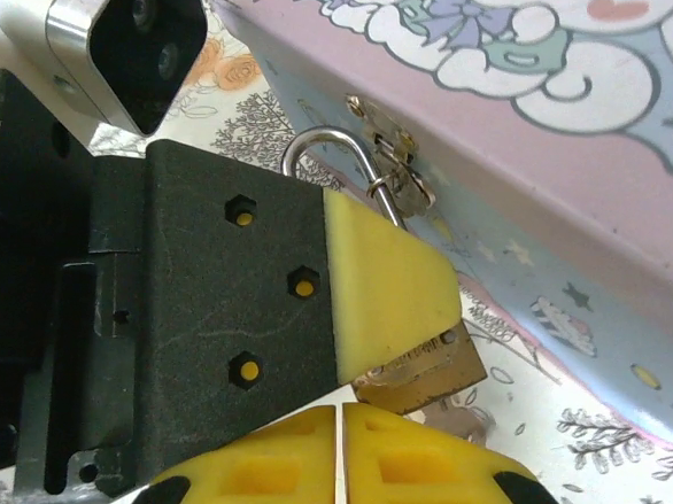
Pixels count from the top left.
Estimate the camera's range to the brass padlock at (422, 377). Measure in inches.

3.9 inches.

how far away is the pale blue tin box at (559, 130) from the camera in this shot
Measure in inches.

2.8 inches.

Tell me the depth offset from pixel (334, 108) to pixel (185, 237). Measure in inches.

-1.6 inches.

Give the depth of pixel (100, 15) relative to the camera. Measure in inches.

3.8 inches.

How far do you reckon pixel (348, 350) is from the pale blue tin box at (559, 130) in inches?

1.9 inches.

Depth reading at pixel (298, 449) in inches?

2.8 inches.

